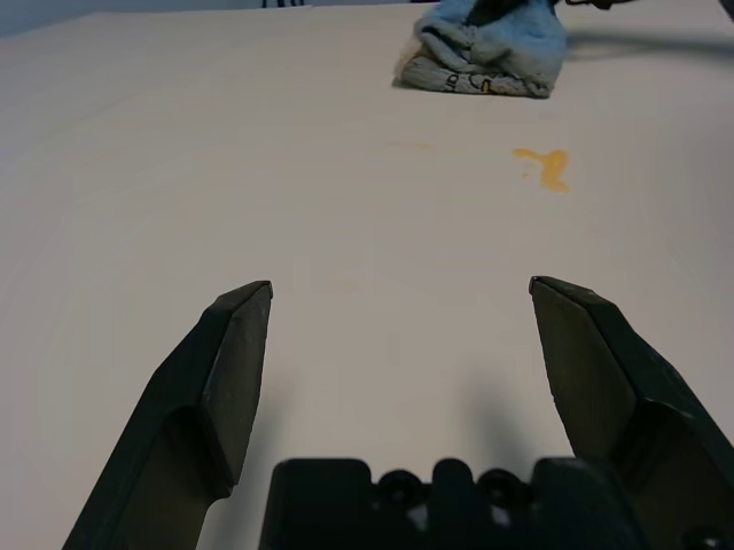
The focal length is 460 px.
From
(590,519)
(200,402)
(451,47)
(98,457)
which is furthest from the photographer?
(451,47)

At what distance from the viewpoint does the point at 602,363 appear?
0.09m

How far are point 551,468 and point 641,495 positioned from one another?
0.03 metres

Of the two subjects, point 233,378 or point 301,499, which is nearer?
point 301,499

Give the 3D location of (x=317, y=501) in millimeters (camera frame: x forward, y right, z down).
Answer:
(60, -7, 30)

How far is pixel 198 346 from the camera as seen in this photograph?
0.09 meters

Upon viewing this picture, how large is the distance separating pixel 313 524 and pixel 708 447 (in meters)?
0.06

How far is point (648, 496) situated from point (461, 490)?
0.04 meters

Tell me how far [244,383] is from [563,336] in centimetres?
7.4

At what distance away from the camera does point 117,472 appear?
65 mm

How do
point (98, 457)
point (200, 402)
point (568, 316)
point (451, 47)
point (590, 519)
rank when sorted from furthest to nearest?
point (451, 47) → point (98, 457) → point (568, 316) → point (200, 402) → point (590, 519)

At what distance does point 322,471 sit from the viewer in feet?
0.21

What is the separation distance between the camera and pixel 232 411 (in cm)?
9.0

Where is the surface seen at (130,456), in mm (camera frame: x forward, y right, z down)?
(68, -36, 27)

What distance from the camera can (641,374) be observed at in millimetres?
80

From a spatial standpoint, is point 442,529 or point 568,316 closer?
point 442,529

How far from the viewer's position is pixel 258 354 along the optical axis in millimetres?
109

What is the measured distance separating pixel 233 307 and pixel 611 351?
0.08m

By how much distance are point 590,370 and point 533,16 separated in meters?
0.41

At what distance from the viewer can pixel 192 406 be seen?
0.07 m

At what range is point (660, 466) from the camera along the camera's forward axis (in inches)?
3.01

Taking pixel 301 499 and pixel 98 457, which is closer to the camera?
pixel 301 499

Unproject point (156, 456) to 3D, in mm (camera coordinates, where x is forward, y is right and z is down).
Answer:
(70, -33, 28)
